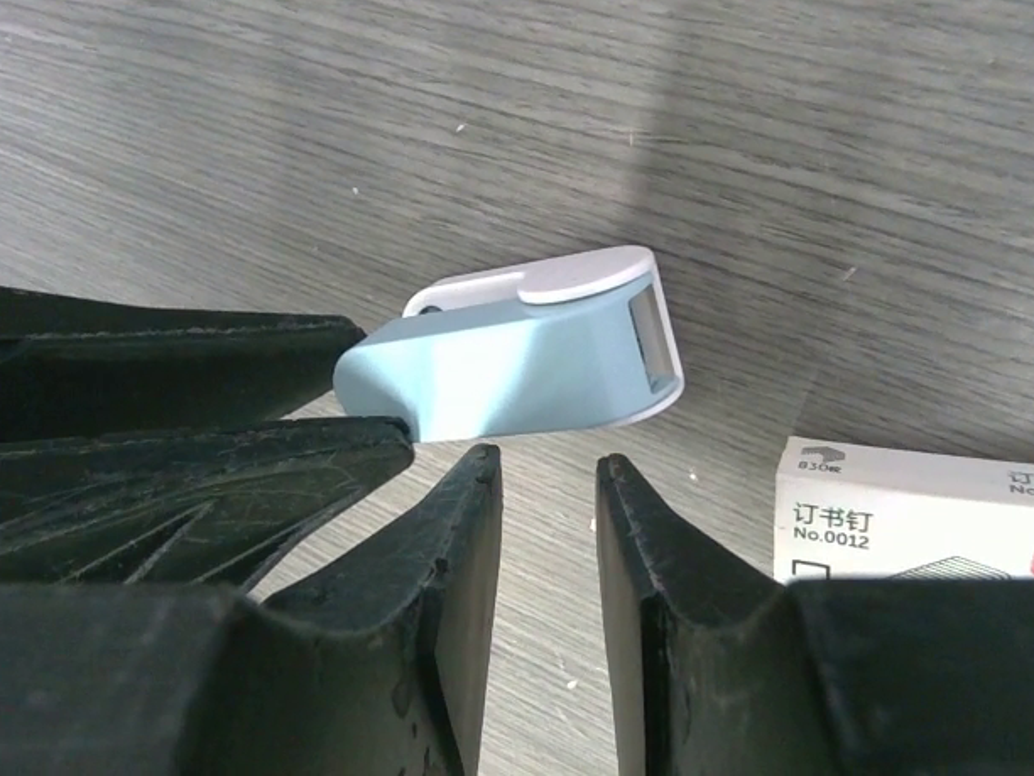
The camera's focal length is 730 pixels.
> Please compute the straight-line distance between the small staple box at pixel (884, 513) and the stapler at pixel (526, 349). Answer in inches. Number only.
2.7
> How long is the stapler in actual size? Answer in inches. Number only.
2.6
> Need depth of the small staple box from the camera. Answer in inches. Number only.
5.0
